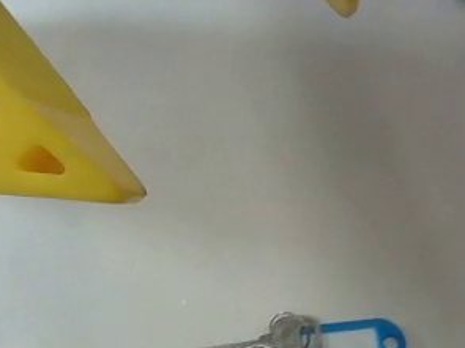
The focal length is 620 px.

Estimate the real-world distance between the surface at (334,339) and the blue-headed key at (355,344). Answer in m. 0.009
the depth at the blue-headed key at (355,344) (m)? 0.240
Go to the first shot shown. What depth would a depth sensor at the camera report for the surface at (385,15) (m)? 0.351
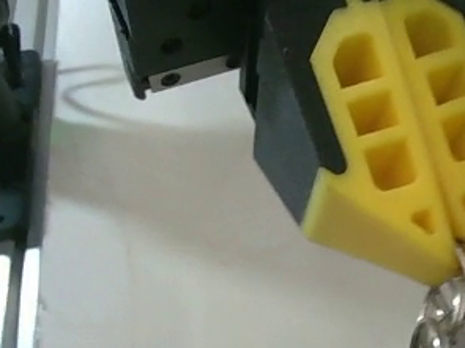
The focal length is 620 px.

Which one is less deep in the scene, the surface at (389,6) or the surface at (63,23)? surface at (389,6)
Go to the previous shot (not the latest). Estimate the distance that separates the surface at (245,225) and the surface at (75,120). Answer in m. 0.178
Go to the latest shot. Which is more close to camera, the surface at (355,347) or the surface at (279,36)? surface at (279,36)
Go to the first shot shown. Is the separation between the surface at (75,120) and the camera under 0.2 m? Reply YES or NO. YES
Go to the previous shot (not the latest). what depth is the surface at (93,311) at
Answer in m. 0.267
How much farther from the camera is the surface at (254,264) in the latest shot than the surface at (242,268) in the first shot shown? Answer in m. 0.095
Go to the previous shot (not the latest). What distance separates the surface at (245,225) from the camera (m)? 0.282
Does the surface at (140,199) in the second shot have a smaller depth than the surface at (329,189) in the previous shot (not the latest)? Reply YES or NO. NO
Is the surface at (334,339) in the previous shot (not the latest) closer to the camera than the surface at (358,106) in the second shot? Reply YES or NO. NO
